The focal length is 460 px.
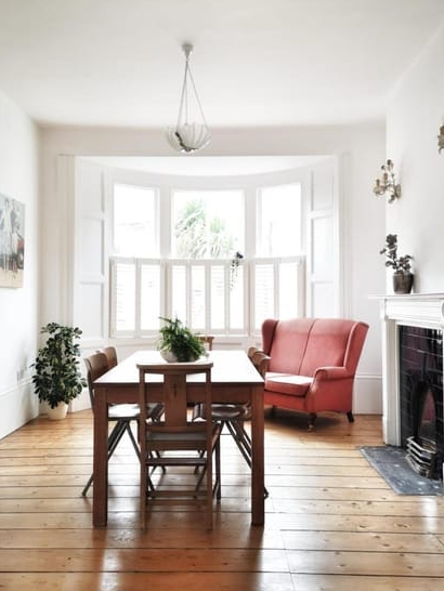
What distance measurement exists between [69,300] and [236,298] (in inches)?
79.2

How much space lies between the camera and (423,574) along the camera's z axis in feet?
6.59

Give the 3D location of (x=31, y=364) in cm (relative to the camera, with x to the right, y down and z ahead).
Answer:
(-194, 70, 471)

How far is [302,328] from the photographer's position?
16.9ft

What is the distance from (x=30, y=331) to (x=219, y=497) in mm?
2896

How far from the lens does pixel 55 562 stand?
210 centimetres

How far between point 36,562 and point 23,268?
3.03m

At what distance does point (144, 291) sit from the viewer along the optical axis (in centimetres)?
576

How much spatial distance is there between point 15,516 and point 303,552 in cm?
160

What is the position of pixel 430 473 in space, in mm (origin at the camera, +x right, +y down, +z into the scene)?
(1414, 1209, 3116)

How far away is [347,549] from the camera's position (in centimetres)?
222

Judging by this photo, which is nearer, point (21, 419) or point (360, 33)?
point (360, 33)

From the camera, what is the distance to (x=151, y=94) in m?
4.24

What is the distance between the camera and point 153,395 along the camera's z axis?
8.06 ft

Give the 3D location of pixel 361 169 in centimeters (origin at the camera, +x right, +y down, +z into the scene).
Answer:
(150, -136, 503)

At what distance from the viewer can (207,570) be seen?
2.02 meters

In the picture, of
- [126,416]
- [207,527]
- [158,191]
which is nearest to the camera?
[207,527]

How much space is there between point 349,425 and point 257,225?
2.74 m

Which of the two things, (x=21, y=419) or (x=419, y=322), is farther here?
(x=21, y=419)

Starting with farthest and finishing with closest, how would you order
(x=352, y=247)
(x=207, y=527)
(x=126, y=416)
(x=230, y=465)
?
(x=352, y=247) > (x=230, y=465) > (x=126, y=416) > (x=207, y=527)

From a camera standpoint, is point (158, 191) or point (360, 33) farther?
point (158, 191)

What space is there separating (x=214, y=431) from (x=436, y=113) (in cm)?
269

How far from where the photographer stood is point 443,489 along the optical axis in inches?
114
